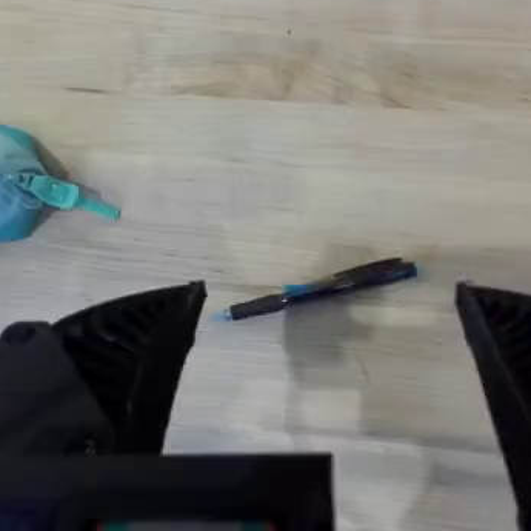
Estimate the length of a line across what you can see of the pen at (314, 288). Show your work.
Physical span ≈ 14.1 cm
Edges: (213, 314), (412, 265)
Span in the image = √((412 - 213)² + (314 - 265)²) = 205 px
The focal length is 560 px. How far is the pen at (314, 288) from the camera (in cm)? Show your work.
Depth = focal length · physical span / span in the image = 560 · 14.1 / 205 = 38.5 cm
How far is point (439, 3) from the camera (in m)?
0.392
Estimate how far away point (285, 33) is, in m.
0.402
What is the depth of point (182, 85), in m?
0.406
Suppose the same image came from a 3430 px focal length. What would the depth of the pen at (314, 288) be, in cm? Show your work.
Depth = focal length · physical span / span in the image = 3430 · 14.1 / 205 = 235.9 cm
